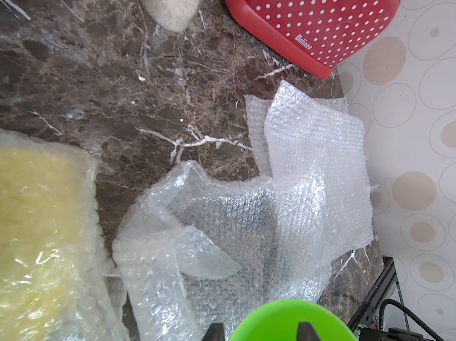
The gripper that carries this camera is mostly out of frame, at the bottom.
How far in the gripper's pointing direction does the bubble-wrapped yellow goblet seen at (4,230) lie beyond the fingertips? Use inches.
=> 1.4 inches
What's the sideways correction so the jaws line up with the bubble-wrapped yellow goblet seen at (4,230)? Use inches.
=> left by 5.1 inches
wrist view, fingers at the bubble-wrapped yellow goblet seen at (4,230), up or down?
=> up
